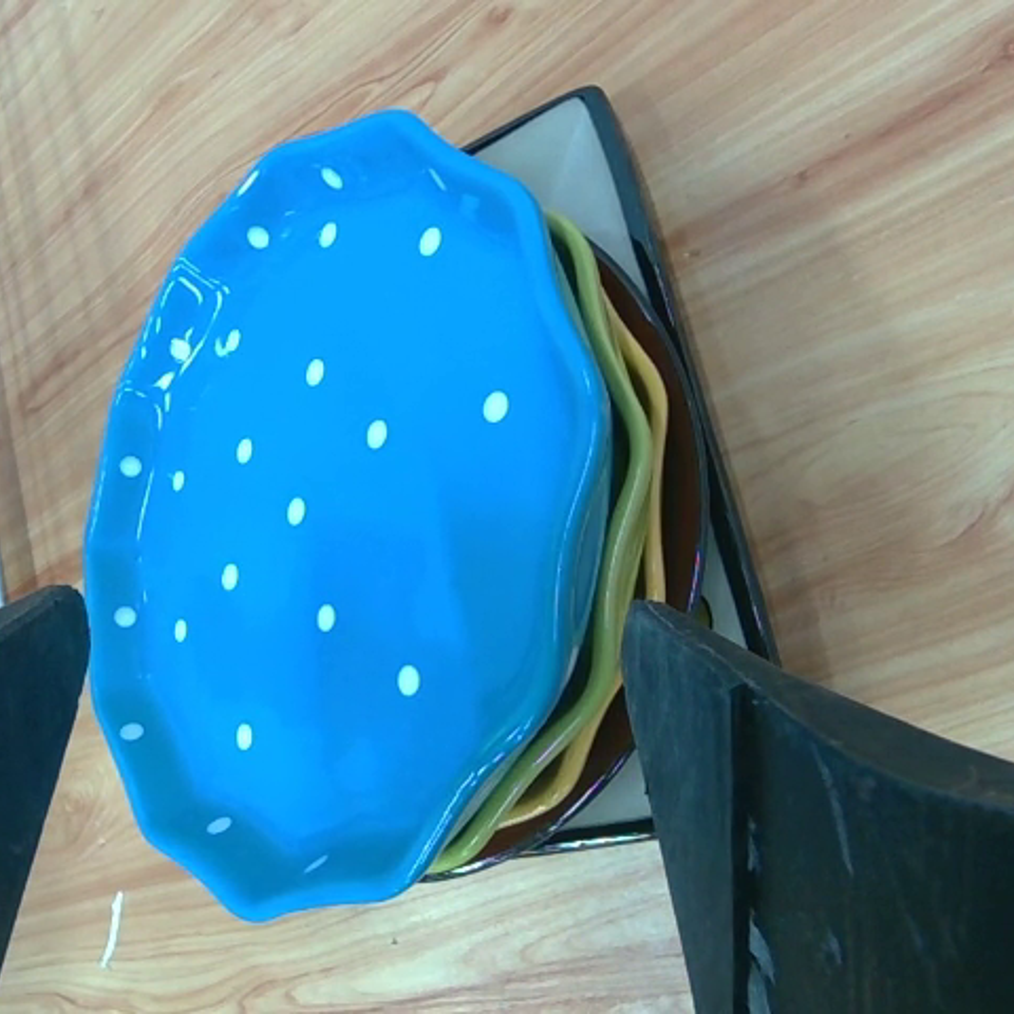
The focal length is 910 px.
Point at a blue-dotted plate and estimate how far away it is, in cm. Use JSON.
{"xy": [347, 508], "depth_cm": 22.7}
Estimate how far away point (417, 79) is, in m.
0.333
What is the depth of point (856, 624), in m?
0.228
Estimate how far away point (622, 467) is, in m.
0.184
